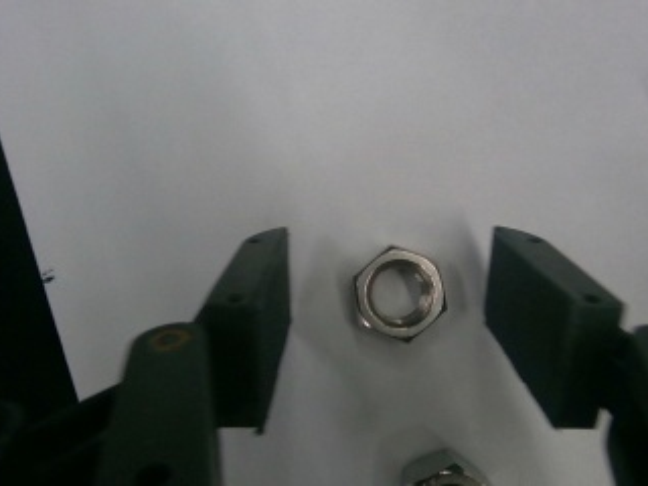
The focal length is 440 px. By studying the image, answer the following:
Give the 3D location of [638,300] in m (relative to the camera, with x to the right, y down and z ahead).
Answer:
(0.080, 0.015, 0.107)

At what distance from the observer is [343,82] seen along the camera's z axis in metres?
0.119

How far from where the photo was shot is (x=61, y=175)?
0.123 meters

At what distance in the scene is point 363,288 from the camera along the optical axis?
0.101m

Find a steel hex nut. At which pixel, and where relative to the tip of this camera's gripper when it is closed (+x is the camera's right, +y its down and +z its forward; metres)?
[399, 294], offset (0.004, 0.007, 0.000)

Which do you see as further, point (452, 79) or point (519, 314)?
point (452, 79)

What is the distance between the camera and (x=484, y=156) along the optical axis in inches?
4.48

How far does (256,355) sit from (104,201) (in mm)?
76

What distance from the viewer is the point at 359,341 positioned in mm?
112

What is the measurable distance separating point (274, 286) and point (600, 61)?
4.18 inches

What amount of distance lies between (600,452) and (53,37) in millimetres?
182

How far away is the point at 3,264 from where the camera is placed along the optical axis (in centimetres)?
12.2

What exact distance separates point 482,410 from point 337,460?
38mm

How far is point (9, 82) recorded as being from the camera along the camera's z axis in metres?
0.127

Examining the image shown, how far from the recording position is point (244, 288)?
0.236 ft

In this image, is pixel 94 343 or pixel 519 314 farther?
pixel 94 343

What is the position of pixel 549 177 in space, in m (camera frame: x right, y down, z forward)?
(0.059, -0.017, 0.112)
